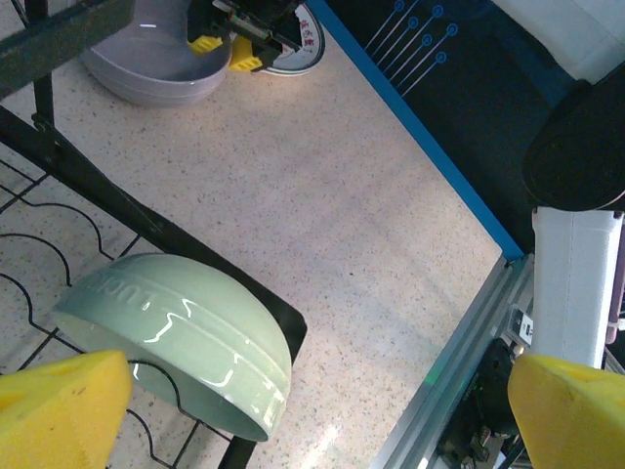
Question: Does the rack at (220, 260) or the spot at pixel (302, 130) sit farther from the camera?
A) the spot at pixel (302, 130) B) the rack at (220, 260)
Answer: A

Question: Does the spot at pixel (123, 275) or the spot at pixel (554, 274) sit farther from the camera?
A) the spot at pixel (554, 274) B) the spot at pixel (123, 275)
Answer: A

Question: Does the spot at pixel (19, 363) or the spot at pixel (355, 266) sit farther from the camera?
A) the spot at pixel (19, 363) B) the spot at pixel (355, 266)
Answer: B

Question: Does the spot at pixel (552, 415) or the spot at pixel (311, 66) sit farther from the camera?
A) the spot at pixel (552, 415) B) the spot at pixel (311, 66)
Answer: B

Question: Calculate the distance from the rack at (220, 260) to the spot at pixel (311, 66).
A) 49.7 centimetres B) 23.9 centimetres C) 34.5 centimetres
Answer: C

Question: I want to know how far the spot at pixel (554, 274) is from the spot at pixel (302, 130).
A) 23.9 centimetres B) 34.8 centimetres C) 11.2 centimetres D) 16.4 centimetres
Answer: B

